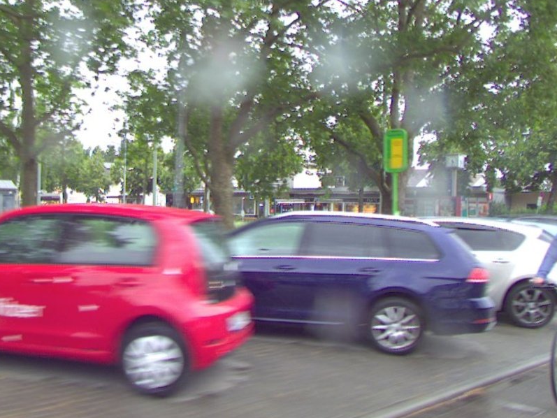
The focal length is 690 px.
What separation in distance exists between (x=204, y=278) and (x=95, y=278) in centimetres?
89

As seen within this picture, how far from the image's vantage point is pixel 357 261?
8.07 meters

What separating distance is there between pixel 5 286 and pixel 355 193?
242ft

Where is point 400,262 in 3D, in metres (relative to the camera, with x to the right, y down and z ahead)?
(1.29, 0.56, 8.07)

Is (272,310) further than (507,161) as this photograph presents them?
No

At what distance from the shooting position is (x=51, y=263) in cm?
557

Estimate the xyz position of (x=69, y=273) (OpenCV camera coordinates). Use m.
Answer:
(-1.70, 0.51, 5.51)

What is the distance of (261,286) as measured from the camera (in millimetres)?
8072

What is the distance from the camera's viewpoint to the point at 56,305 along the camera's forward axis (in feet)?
18.1

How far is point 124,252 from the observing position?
5.66 m

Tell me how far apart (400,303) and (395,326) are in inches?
9.9

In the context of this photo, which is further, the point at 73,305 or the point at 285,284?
the point at 285,284

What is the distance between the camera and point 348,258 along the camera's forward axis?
8.11m

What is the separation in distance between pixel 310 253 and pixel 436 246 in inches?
52.7

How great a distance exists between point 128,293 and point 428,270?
3.78 m

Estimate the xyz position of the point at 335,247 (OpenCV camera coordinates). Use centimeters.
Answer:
(60, 42, 815)

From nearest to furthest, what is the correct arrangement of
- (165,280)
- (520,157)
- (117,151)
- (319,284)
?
1. (165,280)
2. (319,284)
3. (117,151)
4. (520,157)

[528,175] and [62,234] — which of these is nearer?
[62,234]

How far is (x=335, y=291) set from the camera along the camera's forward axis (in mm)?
8062

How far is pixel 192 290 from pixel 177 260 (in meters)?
0.26

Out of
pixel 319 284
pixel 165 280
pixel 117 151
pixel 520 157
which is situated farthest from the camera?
pixel 520 157

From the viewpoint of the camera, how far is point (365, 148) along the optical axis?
98.6 feet

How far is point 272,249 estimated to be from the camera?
8.27 meters
